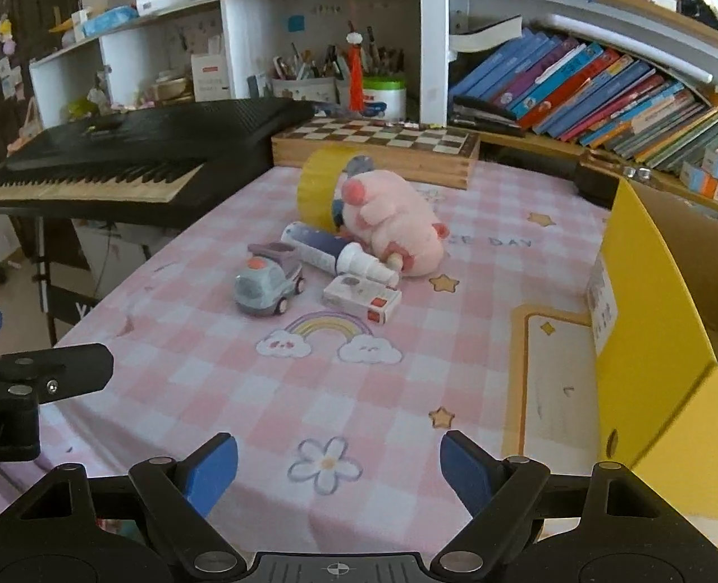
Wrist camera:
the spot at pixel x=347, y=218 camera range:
37 cm
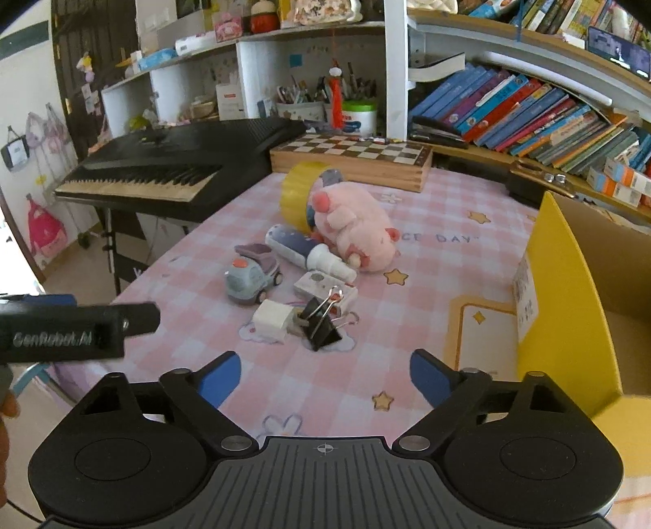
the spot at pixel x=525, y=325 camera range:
23 cm
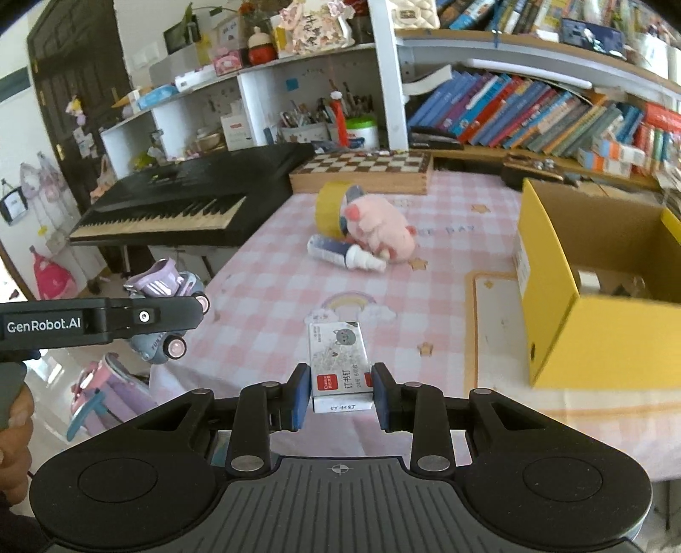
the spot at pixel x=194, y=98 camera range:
97 cm
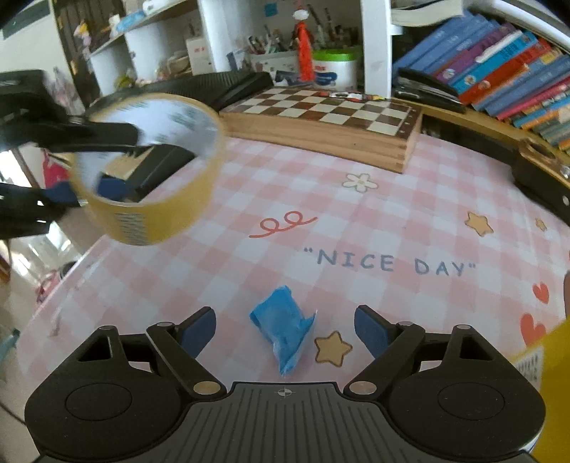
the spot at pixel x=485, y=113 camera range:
33 cm
